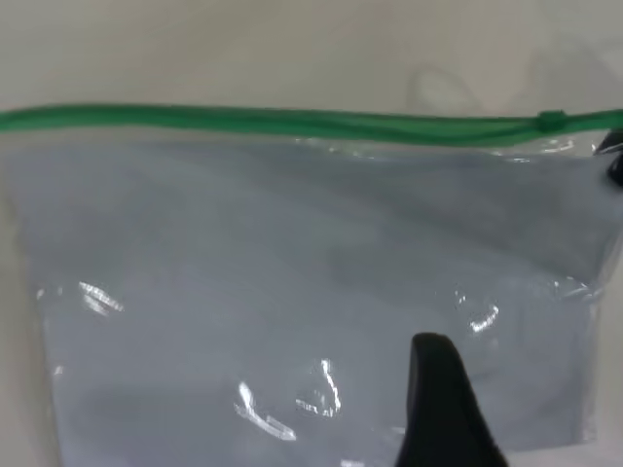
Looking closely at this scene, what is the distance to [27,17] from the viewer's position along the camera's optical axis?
1.124 ft

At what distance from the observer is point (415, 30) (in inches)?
15.59

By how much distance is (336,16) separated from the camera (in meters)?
0.386

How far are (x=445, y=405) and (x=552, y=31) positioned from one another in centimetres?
39.6

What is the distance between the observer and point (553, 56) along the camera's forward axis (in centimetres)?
41.5

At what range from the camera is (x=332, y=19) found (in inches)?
15.12

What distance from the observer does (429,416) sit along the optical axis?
92 millimetres

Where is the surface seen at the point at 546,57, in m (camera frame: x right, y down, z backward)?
(0.157, -0.126, -0.413)

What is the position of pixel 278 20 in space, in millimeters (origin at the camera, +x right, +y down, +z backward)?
(-25, -138, -376)

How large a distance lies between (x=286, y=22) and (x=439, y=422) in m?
0.332

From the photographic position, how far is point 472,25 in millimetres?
407

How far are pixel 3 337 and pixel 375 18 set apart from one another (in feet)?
0.972

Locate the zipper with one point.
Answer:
(292,122)

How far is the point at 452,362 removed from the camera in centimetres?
11.3

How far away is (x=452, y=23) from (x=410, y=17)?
30 mm
